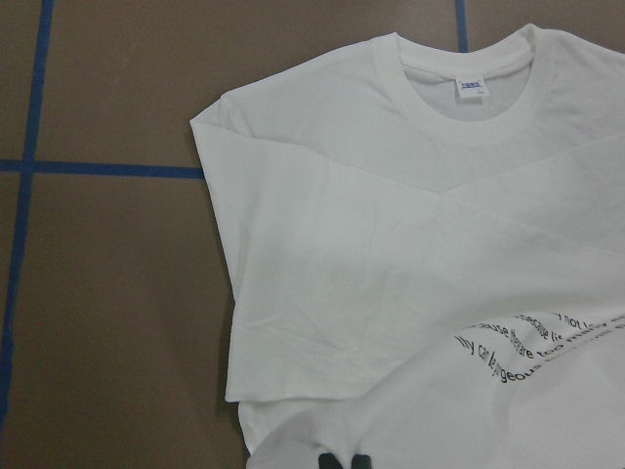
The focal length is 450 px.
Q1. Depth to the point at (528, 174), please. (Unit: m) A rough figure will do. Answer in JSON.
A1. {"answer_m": 0.45}

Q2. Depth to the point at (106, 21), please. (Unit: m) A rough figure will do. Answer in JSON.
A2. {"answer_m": 0.42}

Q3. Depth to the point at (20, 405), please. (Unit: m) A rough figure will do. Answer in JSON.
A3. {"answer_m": 0.35}

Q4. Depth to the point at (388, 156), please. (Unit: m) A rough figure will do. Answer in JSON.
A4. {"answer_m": 0.43}

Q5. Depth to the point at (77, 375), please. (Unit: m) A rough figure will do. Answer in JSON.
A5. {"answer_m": 0.36}

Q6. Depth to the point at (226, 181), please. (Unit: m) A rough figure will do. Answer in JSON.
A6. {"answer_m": 0.40}

